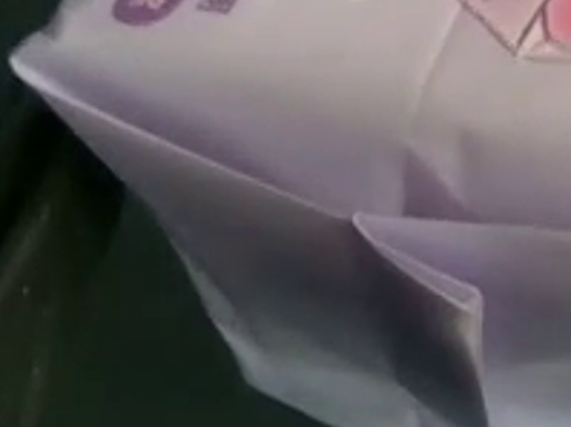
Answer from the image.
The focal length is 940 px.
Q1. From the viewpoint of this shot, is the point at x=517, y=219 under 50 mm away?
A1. no

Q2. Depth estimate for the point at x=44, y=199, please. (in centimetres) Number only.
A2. 10.0

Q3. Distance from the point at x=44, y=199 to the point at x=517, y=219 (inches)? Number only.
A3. 1.9

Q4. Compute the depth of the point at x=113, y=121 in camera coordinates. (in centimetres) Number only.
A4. 9.1

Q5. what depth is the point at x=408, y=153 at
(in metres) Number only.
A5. 0.081

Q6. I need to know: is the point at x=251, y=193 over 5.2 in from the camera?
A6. no

